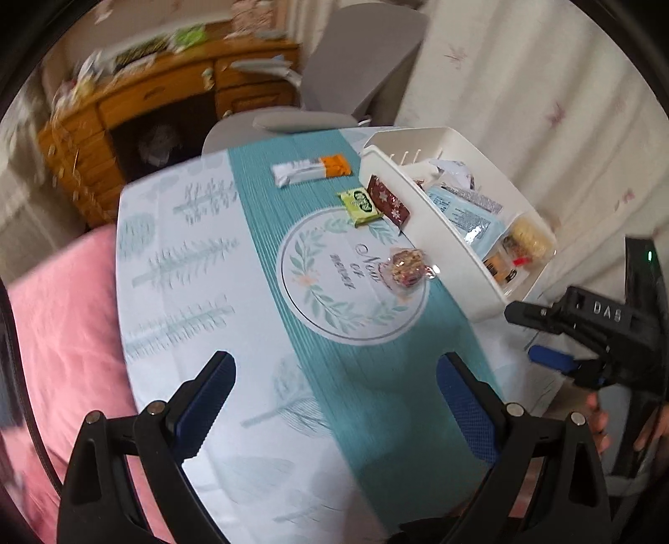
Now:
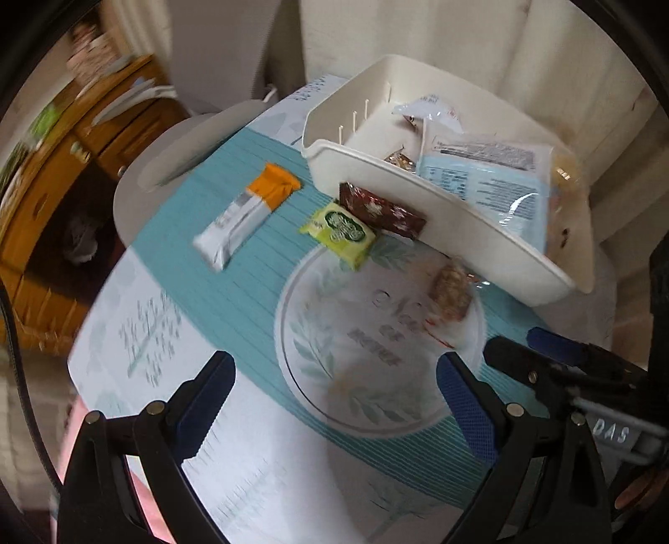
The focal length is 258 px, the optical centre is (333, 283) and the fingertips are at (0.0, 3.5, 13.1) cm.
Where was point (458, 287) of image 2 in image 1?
[413, 262]
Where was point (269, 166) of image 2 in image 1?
[338, 155]
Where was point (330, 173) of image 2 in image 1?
[370, 168]
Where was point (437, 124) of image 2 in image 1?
[450, 176]
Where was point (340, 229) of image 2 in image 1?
[359, 201]
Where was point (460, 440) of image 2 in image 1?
[365, 367]
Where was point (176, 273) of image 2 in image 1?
[249, 176]
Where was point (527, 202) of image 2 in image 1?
[481, 228]
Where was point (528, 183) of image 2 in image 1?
[487, 218]
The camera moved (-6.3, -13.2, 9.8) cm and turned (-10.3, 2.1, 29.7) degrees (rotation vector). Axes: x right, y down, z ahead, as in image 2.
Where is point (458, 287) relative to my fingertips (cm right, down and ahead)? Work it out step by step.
Match in image 1: (413, 262)
Lens distortion: small
Without the rotation = (413, 262) rotated by (10.3, -2.1, -29.7) degrees = (373, 180)
Shift in y = 180 − 287 = -107 px
Pixels from centre = 180 − 283 = -103 px
Depth = (focal length × move down − pixels from centre × move ahead) ÷ shift = (258 × (-13.2) − (-103) × 9.8) ÷ (-107) = (-3405.6 − (-1009.4)) ÷ (-107) = -2396.2 ÷ (-107) = 22.4 cm
Right of the camera ≈ 11.9 cm
Down from the camera ≈ 0.4 cm
From the fingertips = (right, down, depth) − fingertips = (11.9, 0.4, 22.4) − (0.0, 3.5, 13.1) = (11.9, -3.1, 9.3) cm
Between the fingers? no
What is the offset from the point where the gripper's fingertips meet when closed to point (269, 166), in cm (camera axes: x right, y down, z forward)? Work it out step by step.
Match in image 1: (338, 155)
Lens distortion: too large to triangulate
Estimated depth ≈ 27.5 cm
Right of the camera ≈ -7.5 cm
Down from the camera ≈ -13.9 cm
From the fingertips = (right, down, depth) − fingertips = (-7.5, -13.9, 27.5) − (0.0, 3.5, 13.1) = (-7.5, -17.4, 14.4) cm
Between the fingers? no
